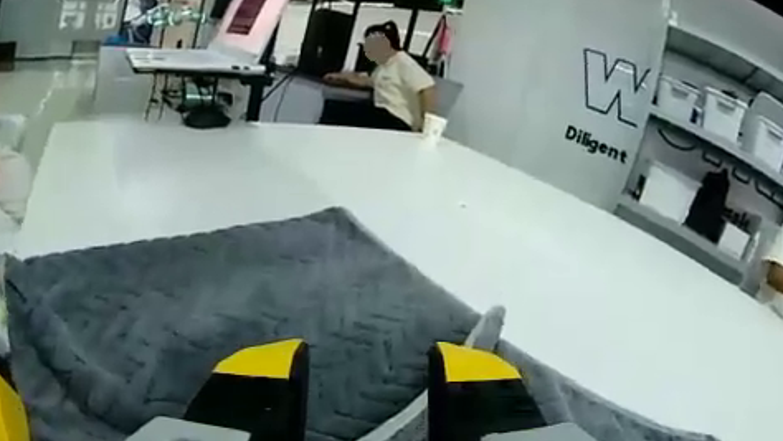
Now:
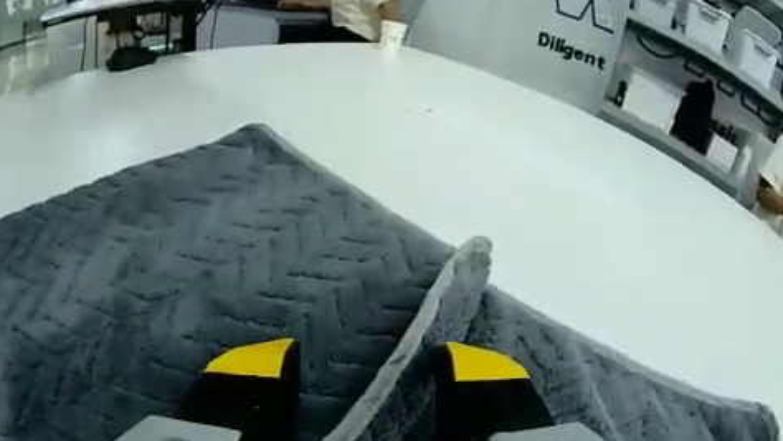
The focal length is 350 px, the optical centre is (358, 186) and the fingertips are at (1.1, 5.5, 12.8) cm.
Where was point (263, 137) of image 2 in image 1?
[344, 218]
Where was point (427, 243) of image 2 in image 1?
[462, 308]
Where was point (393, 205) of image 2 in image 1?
[436, 280]
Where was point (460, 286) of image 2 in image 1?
[481, 339]
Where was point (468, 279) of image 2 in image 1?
[487, 334]
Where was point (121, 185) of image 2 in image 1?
[235, 238]
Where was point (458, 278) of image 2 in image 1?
[480, 327]
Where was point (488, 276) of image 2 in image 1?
[500, 332]
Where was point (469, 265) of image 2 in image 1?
[489, 324]
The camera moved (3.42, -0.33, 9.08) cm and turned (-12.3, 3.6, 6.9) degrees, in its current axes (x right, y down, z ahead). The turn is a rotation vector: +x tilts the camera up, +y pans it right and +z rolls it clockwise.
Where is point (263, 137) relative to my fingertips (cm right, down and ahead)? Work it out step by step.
Match in image 1: (344, 218)
Lens distortion: small
With the camera's turn undone = (344, 218) rotated by (12.3, -3.6, -6.9) degrees = (321, 145)
Parallax in x = 321 - 263 = 58 px
Pixels from centre = 321 - 358 = -37 px
Depth = (focal length * move right - pixels from centre * move ahead) / parallax = (350 * 3.42 - (-37) * 9.08) / 58 = (1197 - (-335.96)) / 58 = 1532.96 / 58 = 26.4 cm
Right of the camera: about -7.4 cm
Down from the camera: about -3.9 cm
Offset = (right, down, depth) - fingertips = (-7.4, -3.9, 26.4) - (1.1, 5.5, 12.8) = (-8.5, -9.4, 13.6) cm
Would closing now pinch that exact spot? no
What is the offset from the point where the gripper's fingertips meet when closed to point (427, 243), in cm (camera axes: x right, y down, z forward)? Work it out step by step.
Match in image 1: (462, 308)
Lens distortion: too large to triangulate
Depth by eye: about 19.8 cm
Right of the camera = (x - centre x) * depth / focal length = (427 - 358) * 19.8 / 350 = 3.9 cm
Down from the camera = (y - centre y) * depth / focal length = (243 - 186) * 19.8 / 350 = 3.2 cm
Offset = (right, down, depth) - fingertips = (3.9, 3.2, 19.8) - (1.1, 5.5, 12.8) = (2.8, -2.3, 7.0) cm
Would closing now pinch that exact spot? no
